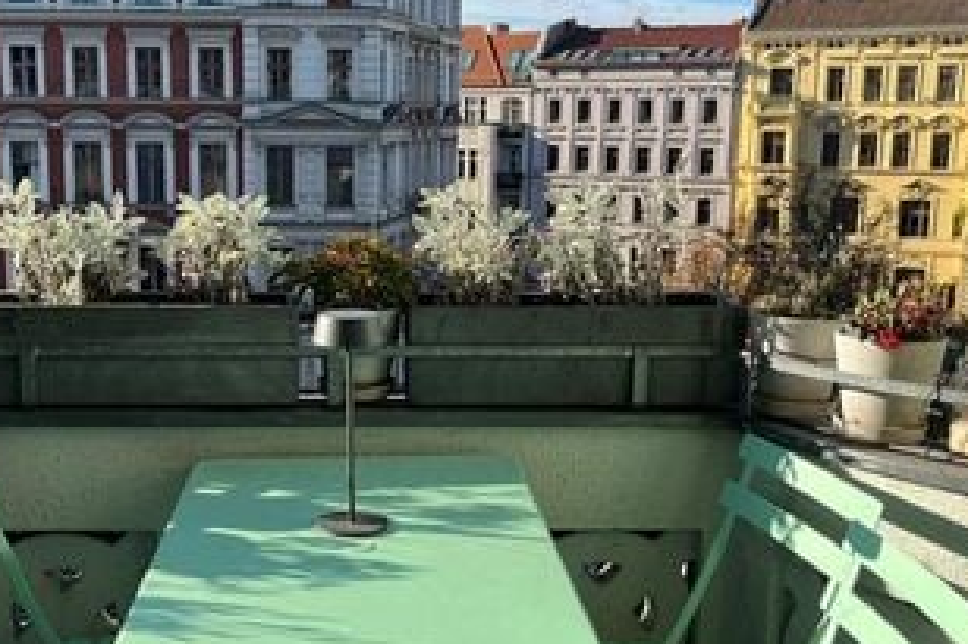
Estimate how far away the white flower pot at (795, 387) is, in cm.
334.2
